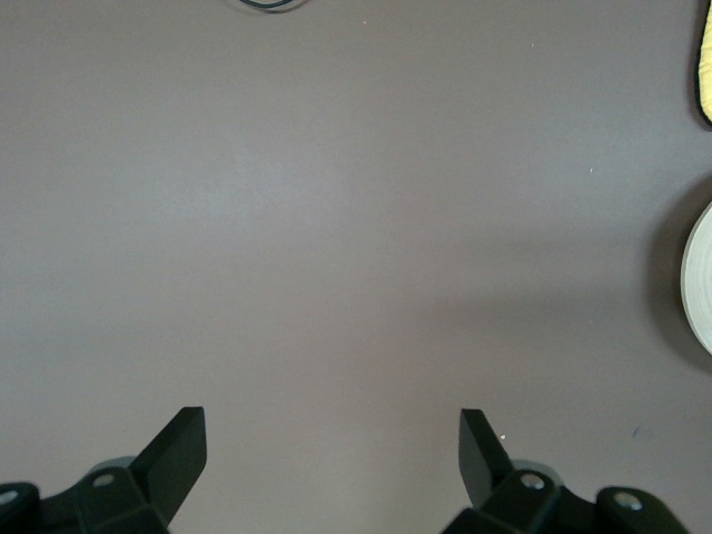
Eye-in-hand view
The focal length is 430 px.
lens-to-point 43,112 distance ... 60 cm
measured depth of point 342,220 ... 60 cm
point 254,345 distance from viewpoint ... 63 cm
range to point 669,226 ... 58 cm
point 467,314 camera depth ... 61 cm
